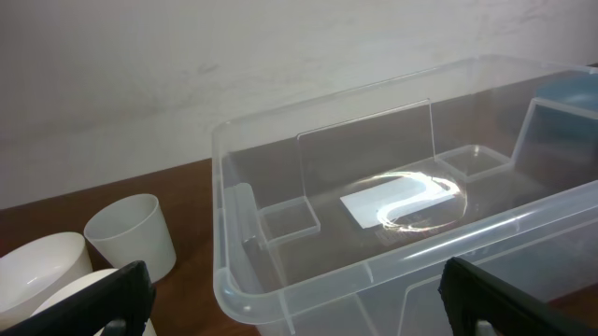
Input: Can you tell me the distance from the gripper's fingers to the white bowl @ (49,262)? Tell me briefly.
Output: Distance from the fingertips to the white bowl @ (49,262): 424 millimetres.
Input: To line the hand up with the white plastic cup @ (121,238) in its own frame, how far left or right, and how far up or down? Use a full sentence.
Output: The alignment correction needed for the white plastic cup @ (121,238) in the gripper's own frame is 173 millimetres to the left and 117 millimetres down.
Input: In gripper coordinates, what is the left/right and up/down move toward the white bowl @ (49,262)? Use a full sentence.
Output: To center the white bowl @ (49,262) on the tool axis, the gripper moves 311 millimetres to the left and 196 millimetres down.
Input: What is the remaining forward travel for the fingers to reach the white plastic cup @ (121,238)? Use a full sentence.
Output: Depth-wise, along the approach, the white plastic cup @ (121,238) lies in front of the fingers by 161 millimetres.
